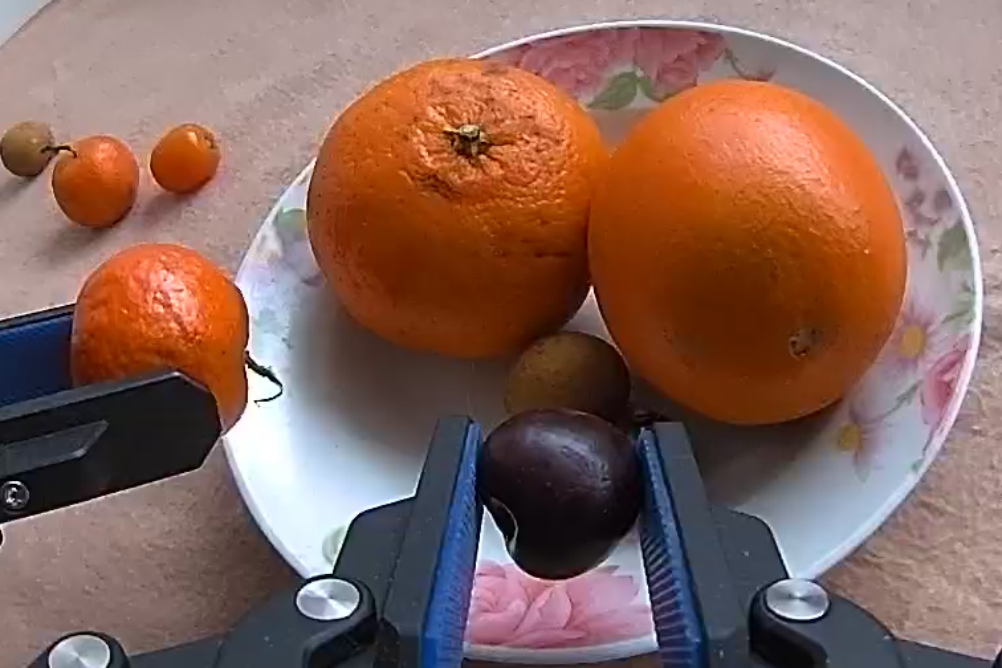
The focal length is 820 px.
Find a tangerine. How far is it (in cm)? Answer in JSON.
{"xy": [746, 235], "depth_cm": 13.4}
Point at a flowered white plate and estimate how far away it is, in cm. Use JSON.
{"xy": [328, 451], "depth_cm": 17.8}
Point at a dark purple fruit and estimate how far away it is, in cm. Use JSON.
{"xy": [556, 475], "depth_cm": 10.9}
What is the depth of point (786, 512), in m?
0.142
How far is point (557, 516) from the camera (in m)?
0.108
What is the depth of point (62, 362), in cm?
15.1
